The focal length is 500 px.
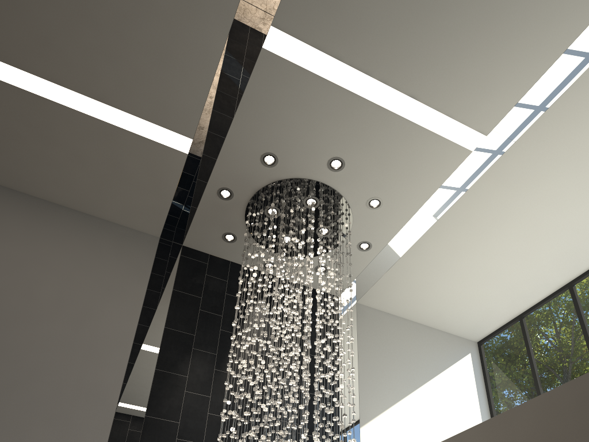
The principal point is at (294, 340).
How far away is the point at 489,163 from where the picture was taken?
5.21 metres

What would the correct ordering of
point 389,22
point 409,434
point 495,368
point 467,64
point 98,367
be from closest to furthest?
point 389,22 < point 467,64 < point 98,367 < point 409,434 < point 495,368

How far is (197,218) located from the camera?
606 centimetres

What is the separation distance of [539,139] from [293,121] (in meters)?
2.46

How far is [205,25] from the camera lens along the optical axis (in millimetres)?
4177

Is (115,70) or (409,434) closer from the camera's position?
(115,70)

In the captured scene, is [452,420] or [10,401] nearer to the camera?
[10,401]

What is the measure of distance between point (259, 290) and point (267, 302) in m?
1.63

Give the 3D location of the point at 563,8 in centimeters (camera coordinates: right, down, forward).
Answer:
(215, -264, 396)

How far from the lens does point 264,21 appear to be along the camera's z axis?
4133mm

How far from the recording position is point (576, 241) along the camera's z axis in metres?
6.11

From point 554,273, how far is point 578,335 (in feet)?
2.89

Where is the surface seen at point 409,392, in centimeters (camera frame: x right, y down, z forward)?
(162, 74, 697)

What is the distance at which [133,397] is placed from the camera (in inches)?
206

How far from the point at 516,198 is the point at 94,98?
4567mm

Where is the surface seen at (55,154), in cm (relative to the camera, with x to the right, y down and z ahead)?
(-258, -200, 536)

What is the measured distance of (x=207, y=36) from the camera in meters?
4.25

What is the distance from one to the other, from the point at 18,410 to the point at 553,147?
5.86m

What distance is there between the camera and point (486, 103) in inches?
183

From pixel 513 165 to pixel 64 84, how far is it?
454 cm

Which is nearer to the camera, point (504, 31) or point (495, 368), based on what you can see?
point (504, 31)

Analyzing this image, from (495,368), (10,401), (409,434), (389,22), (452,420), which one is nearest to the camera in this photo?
(389,22)

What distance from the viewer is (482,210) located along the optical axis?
18.9 feet
